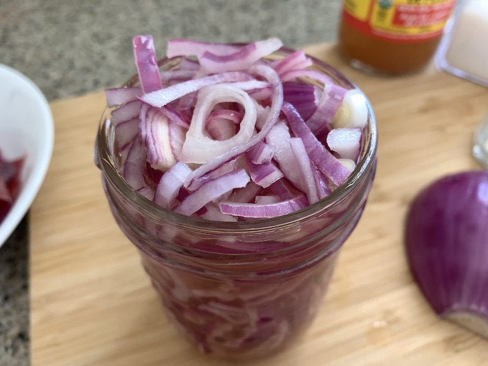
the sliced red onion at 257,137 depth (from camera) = 19.7 cm
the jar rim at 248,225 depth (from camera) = 18.7 cm
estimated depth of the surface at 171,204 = 19.7 cm
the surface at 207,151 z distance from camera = 19.7 cm
